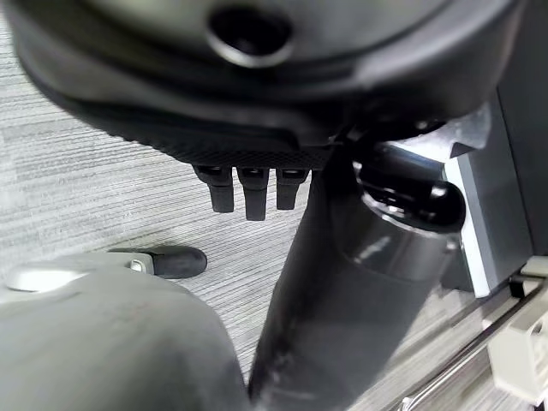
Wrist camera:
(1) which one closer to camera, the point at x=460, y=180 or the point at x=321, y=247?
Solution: the point at x=321, y=247
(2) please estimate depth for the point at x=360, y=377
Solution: approx. 3.5 in
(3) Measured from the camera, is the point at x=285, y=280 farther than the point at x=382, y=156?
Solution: yes
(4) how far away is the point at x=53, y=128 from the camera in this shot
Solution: approx. 20.1 in
